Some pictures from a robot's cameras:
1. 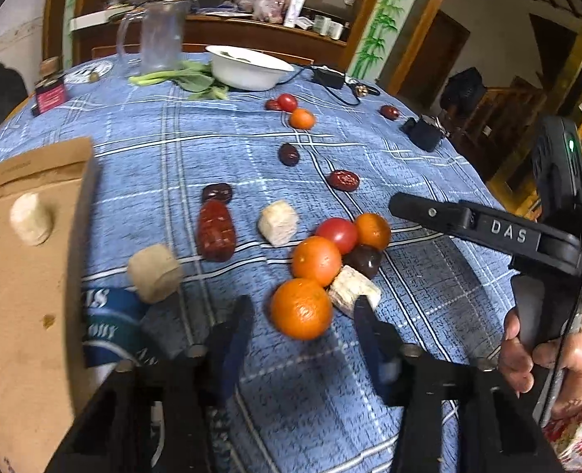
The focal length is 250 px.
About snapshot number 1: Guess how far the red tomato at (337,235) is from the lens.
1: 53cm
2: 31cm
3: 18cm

3

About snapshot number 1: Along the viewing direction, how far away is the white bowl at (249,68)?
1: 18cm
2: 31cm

2

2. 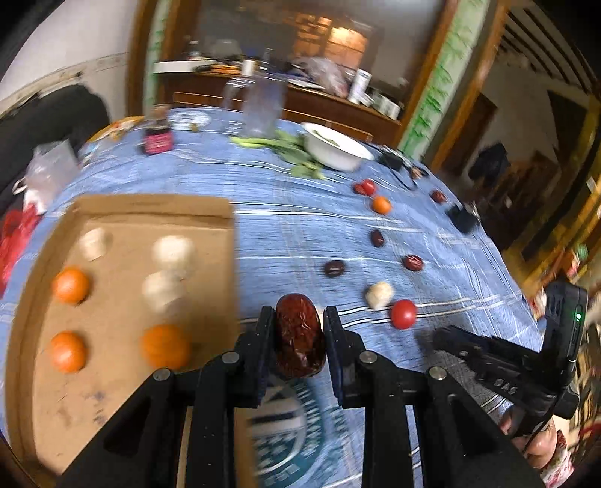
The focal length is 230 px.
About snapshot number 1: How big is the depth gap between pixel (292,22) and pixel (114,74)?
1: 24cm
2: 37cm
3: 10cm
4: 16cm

2

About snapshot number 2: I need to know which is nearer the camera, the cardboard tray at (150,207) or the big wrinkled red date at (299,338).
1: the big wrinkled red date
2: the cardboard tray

1

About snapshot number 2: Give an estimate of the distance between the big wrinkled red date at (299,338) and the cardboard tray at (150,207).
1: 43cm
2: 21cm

2

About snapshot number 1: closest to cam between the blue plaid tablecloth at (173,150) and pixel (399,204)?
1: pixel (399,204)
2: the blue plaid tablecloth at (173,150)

1

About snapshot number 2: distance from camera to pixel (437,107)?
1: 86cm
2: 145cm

1

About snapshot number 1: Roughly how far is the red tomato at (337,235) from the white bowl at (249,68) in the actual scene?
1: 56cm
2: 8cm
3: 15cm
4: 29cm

4

